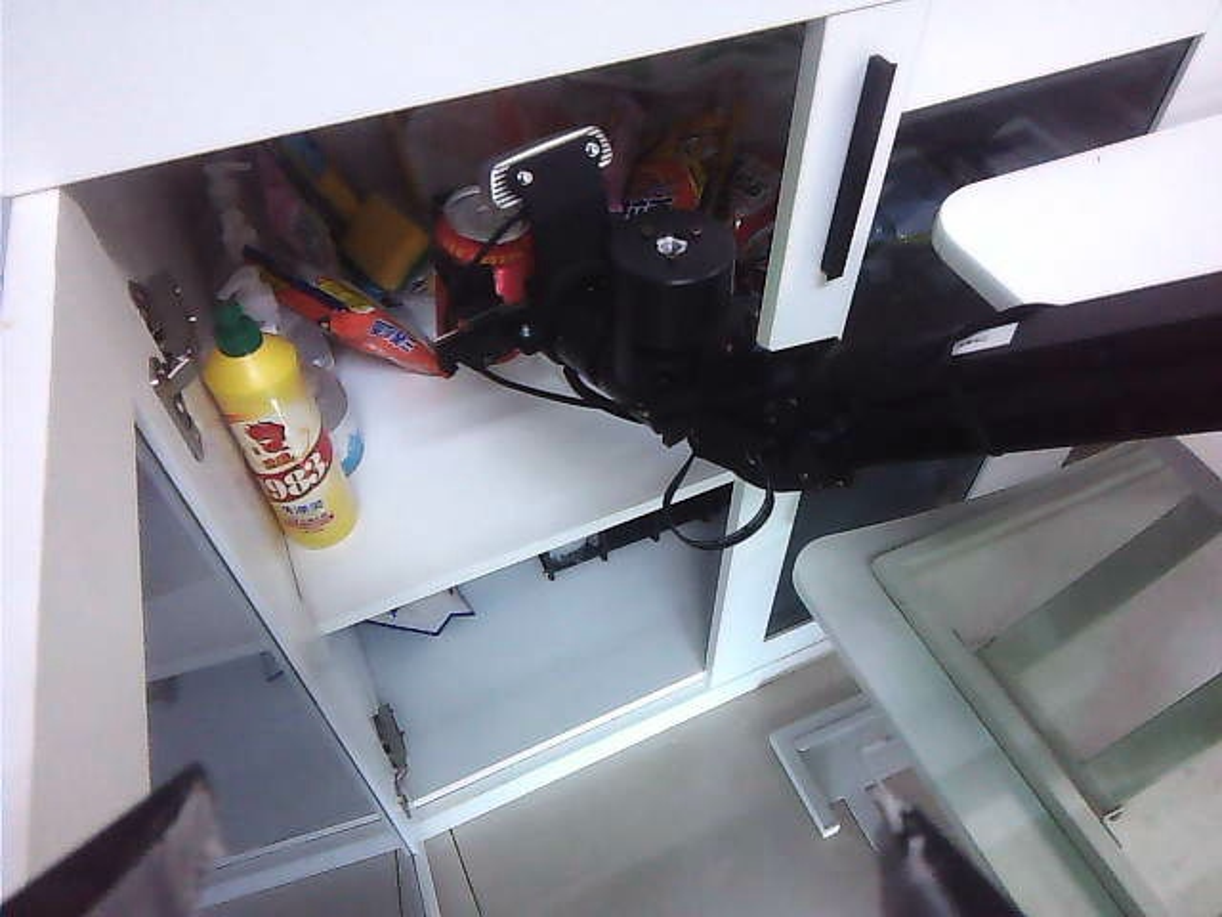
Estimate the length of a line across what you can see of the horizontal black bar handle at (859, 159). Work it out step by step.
Physical span ≈ 15.0 cm
Opposite edges: (832, 278), (883, 58)
Apparent span = √((883 − 832)² + (278 − 58)²) = 226 px
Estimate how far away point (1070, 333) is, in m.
0.318
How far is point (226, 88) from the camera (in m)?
0.367
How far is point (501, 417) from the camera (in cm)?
82.2
